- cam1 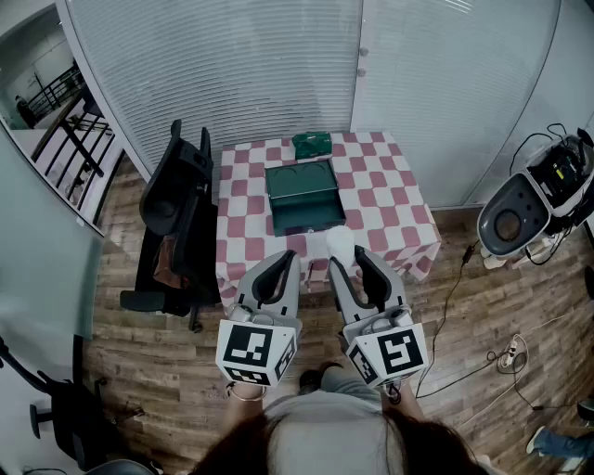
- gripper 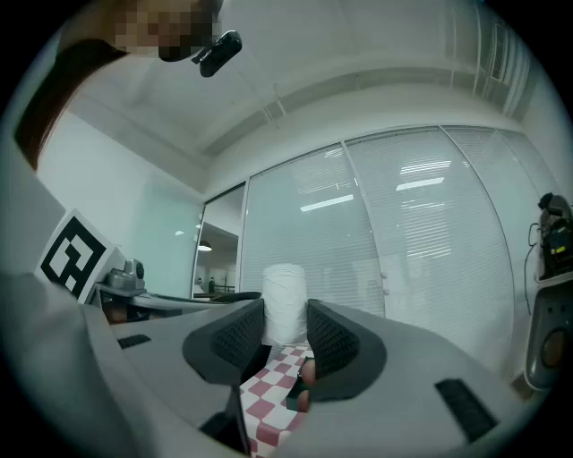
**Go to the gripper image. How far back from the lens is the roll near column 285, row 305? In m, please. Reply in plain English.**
Around 0.10 meters.

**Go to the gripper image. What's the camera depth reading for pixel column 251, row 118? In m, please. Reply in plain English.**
Depth: 1.79 meters.

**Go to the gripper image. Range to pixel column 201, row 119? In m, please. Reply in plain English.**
Pixel column 201, row 119 sits about 1.56 meters away.

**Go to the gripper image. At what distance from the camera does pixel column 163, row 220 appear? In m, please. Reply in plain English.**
1.29 meters from the camera.

